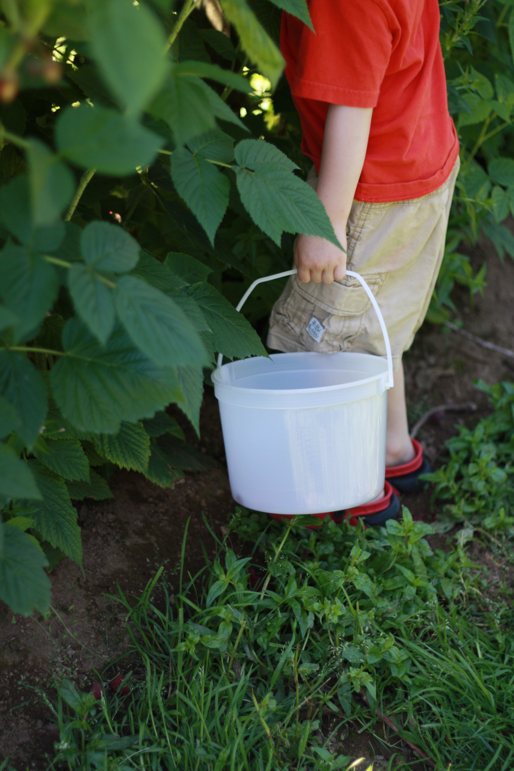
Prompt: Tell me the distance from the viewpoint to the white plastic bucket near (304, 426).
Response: 884 mm

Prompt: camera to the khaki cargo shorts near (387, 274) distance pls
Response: 1014 mm

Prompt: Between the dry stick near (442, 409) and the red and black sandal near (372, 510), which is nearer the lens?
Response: The red and black sandal

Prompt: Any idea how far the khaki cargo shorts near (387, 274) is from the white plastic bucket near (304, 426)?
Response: 256 mm

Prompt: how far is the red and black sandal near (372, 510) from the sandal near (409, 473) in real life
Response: 125 mm

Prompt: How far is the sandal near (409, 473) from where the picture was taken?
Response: 1170 mm

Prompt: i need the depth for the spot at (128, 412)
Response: 652 mm

